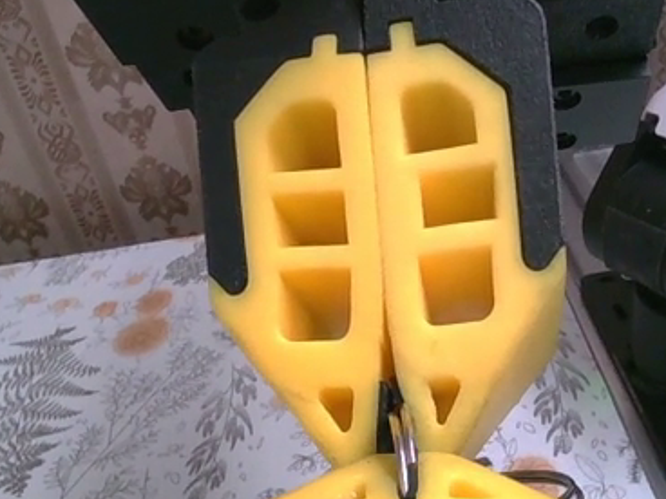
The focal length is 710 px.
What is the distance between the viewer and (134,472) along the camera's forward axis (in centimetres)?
42.2

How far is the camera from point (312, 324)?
109 millimetres

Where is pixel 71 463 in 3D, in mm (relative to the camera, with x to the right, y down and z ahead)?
(-155, 128, 438)

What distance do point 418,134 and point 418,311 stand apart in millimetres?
27

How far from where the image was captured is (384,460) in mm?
88

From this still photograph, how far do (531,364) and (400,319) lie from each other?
21 millimetres

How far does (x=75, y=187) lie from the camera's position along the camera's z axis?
26.93 inches

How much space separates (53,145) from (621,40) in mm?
616

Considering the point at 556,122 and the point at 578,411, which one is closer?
the point at 556,122

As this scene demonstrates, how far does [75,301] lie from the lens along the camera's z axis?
58.9 centimetres

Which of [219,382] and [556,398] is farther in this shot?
[219,382]

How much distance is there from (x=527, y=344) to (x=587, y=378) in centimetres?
34.4

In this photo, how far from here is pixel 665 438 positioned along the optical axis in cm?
35.4

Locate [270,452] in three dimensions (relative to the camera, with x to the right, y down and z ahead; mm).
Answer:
(-35, 117, 414)

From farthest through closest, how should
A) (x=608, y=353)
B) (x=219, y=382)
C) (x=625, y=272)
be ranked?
(x=219, y=382), (x=608, y=353), (x=625, y=272)

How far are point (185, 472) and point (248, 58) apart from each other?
352 mm

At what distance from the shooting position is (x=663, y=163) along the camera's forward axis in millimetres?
315

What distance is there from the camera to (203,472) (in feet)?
1.349

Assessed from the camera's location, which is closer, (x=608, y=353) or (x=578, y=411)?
(x=578, y=411)

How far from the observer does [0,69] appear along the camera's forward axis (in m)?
0.621

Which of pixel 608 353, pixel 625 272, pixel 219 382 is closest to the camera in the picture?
pixel 625 272

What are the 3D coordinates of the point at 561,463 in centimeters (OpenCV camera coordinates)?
(12.1, 11.3, 36.5)

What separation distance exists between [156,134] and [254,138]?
575mm
